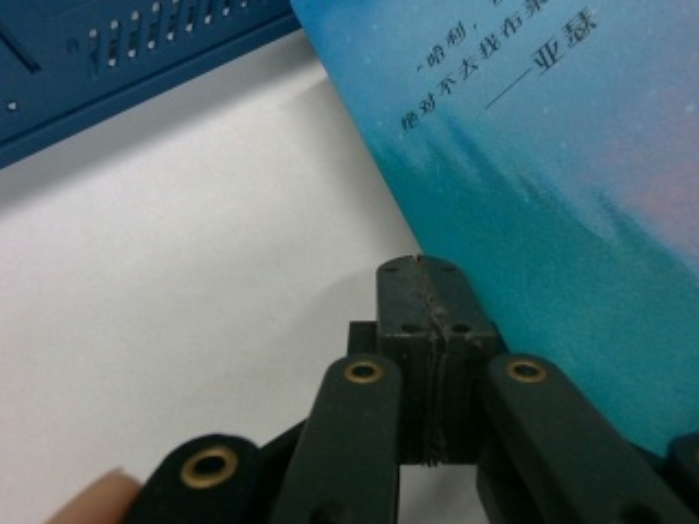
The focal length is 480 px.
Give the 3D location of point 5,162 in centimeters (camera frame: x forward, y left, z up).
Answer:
(15.5, 10.8, 3.1)

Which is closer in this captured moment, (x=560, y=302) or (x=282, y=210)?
(x=560, y=302)

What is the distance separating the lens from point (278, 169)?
0.143 m

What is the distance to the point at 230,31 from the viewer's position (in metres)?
0.158

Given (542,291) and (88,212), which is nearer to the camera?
(542,291)

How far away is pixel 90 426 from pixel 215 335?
3.5 cm

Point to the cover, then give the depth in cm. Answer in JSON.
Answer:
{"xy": [625, 219], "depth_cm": 7.4}

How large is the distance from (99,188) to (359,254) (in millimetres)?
83

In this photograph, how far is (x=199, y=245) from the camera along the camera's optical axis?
13.4cm

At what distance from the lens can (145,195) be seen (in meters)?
0.144

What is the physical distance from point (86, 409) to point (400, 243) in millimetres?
87

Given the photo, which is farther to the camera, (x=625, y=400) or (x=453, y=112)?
(x=453, y=112)

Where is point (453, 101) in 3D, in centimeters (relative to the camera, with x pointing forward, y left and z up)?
(10.2, -2.3, 3.5)

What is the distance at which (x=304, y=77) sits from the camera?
0.522ft

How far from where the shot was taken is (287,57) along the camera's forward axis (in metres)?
0.164

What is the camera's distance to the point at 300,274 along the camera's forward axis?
126 millimetres

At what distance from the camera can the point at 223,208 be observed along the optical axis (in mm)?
139
